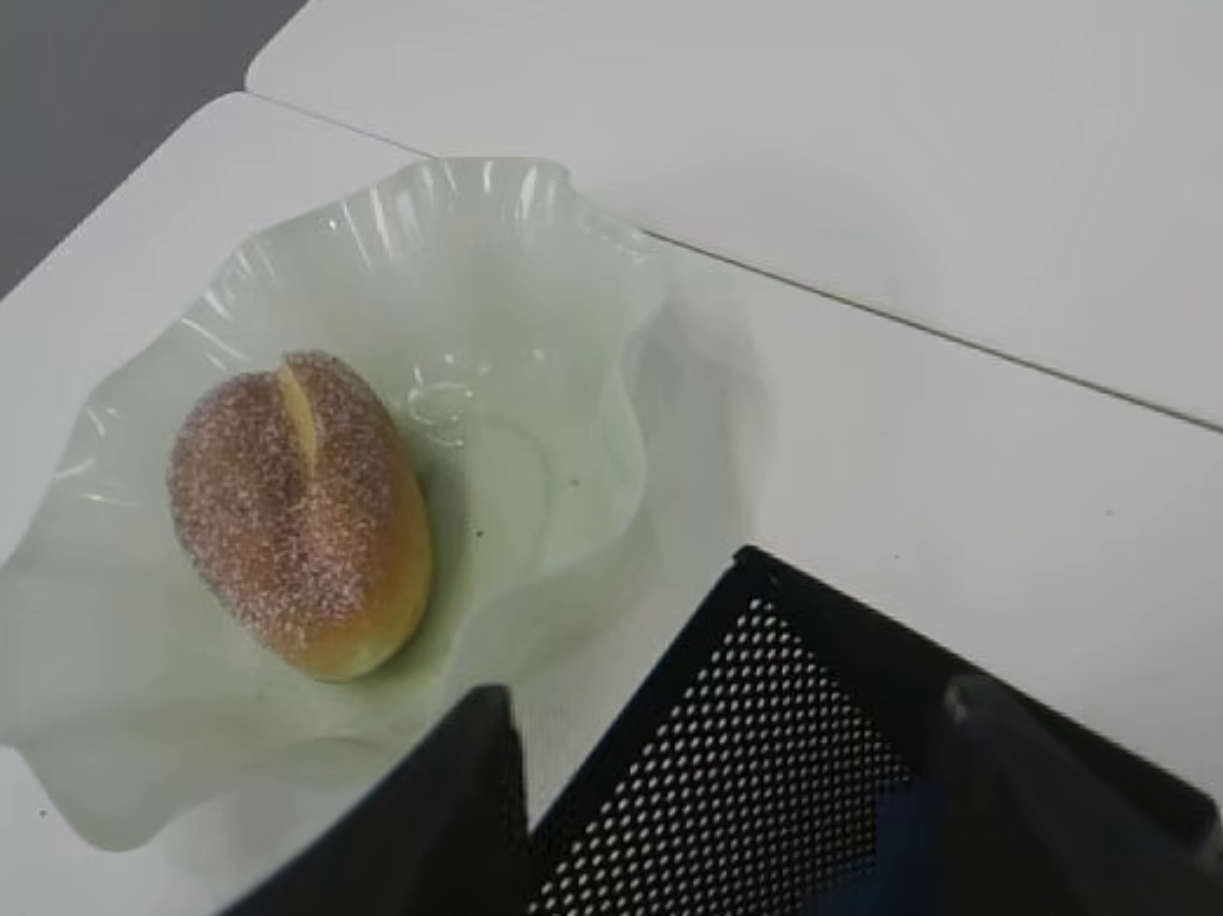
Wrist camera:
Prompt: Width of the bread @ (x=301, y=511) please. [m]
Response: about 0.064 m

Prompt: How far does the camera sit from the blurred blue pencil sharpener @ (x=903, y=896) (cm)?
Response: about 20.8 cm

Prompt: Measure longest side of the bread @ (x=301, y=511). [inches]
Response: about 3.7 in

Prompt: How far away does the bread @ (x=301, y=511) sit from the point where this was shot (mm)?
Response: about 305 mm

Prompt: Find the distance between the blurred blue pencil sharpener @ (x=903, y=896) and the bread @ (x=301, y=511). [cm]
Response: about 18.6 cm

